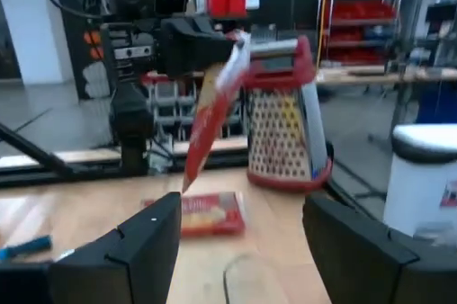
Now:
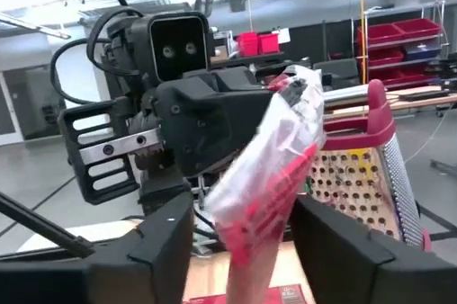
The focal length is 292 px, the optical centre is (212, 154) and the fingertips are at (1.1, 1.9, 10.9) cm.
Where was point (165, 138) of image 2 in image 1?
[160, 52]
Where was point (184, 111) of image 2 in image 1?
[175, 39]
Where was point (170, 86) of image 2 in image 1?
[169, 21]
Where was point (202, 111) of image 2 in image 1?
[185, 42]
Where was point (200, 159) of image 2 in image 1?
[180, 71]
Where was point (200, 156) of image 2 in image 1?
[180, 69]
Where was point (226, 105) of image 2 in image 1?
[197, 41]
